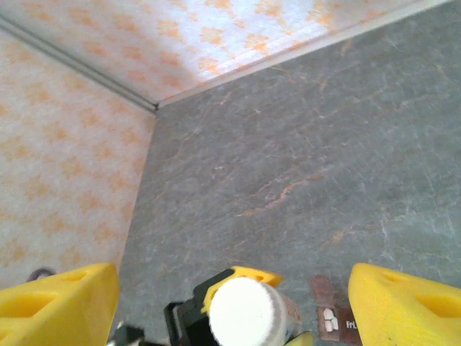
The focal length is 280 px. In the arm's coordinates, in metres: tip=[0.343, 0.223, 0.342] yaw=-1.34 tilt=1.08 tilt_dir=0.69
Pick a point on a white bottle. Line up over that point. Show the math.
White bottle: pixel (250, 315)
Where the gripper would land: (415, 297)
Error right in the image ≈ -0.044 m
Error up in the image ≈ -0.013 m
Image right, in the arm's axes = (cos(yaw), sin(yaw)) = (cos(-1.34), sin(-1.34)) = (0.229, -0.973)
Image up, in the arm's axes = (-sin(yaw), cos(yaw)) = (0.973, 0.229)
Move = error right × image right + error up × image up = -0.044 × (0.229, -0.973) + (-0.013) × (0.973, 0.229) = (-0.023, 0.040) m
Goal = tip + move = (0.343, 0.223) + (-0.023, 0.040) = (0.320, 0.263) m
Length of the move = √((-0.023)² + 0.040²) = 0.046 m
Lined up before the move (within 0.02 m)? 0.046 ≥ 0.02, so no
